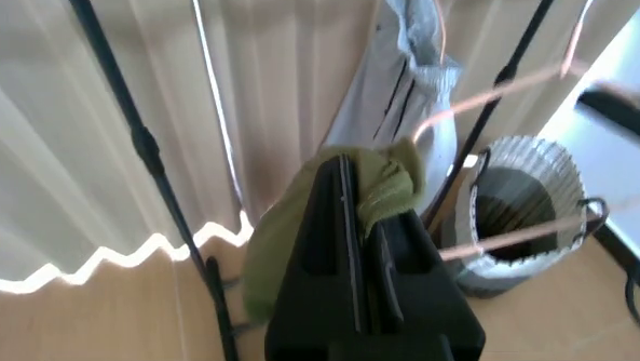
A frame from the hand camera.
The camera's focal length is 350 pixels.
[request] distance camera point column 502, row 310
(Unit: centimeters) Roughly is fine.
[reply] From the viewpoint of this photo, point column 502, row 310 is 127 cm away.
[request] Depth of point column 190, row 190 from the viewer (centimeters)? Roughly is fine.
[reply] Point column 190, row 190 appears at a camera distance of 107 cm.
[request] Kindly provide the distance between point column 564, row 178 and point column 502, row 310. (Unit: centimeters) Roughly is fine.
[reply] The estimated distance from point column 502, row 310 to point column 564, row 178 is 52 cm.
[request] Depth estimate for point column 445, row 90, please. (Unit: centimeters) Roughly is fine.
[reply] Point column 445, row 90 appears at a camera distance of 41 cm.
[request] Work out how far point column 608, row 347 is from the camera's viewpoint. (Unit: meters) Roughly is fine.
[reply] Point column 608, row 347 appears at a camera distance of 1.23 m.
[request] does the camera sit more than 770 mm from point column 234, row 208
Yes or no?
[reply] Yes.
